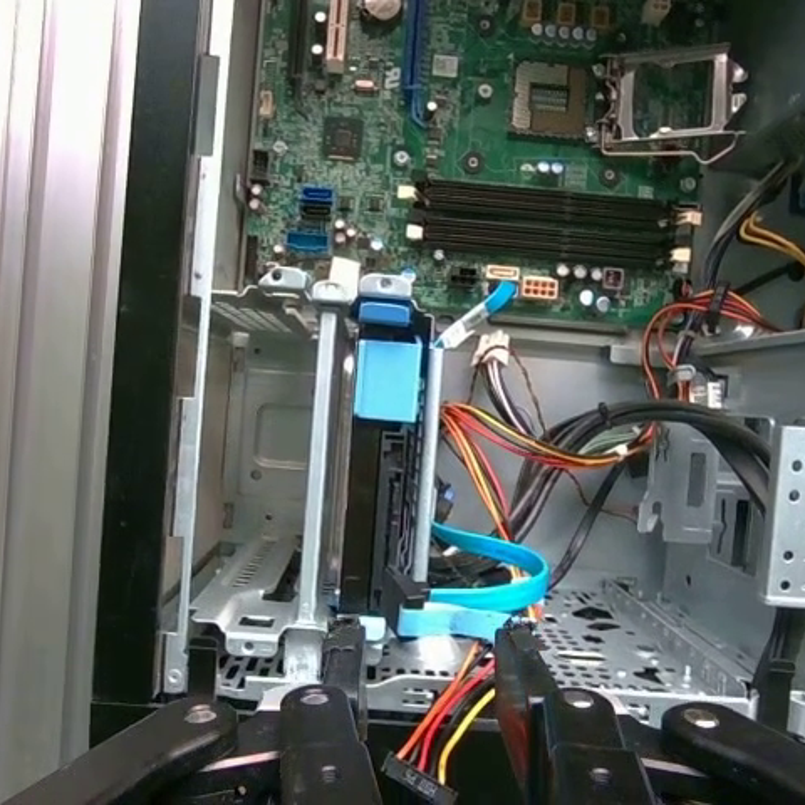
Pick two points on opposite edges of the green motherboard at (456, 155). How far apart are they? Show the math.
Actual size ~ 24.7 cm
Endpoints: (254, 149), (699, 164)
Size in pixels = sqrt((699 - 254)**2 + (164 - 149)**2) = 445 px
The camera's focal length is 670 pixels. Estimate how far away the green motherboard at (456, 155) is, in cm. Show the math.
Distance = focal length * actual size / size in pixels = 670 * 24.7 / 445 = 37.2 cm
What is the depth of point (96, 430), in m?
0.384
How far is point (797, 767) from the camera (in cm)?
9.3
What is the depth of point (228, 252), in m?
0.345
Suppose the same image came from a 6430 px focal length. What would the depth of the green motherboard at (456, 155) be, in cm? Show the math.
Distance = focal length * actual size / size in pixels = 6430 * 24.7 / 445 = 356.9 cm
